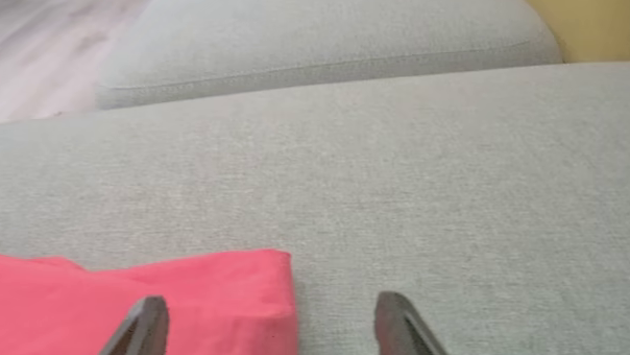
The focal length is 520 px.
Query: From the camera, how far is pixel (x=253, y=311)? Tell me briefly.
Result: The depth is 17.3 centimeters.
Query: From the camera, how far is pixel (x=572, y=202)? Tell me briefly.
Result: The depth is 26.7 centimeters.
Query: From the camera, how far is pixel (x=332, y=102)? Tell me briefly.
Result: The depth is 39.7 centimeters.
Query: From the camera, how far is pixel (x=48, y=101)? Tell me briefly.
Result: The depth is 152.0 centimeters.
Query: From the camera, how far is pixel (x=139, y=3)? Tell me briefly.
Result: The depth is 239.7 centimeters.
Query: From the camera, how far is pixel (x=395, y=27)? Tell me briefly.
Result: The depth is 61.5 centimeters.
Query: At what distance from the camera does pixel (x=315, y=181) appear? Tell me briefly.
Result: I'd say 29.2 centimeters.
